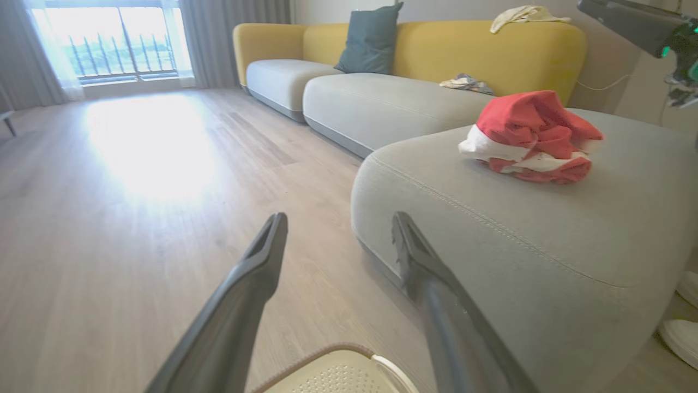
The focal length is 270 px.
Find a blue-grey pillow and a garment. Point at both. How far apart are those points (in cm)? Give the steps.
Blue-grey pillow: at (369, 52), depth ≈ 174.2 cm
Garment: at (531, 140), depth ≈ 42.7 cm
Offset across the image ≈ 82.5 cm
Depth offset = 174.2 - 42.7 = 131.5 cm
Total distance = sqrt(offset across the image^2 + depth offset^2) = sqrt(82.5^2 + 131.5^2) = 155.2 cm
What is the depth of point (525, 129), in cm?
42.6
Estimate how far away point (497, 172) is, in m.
0.485
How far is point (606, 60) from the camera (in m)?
1.101
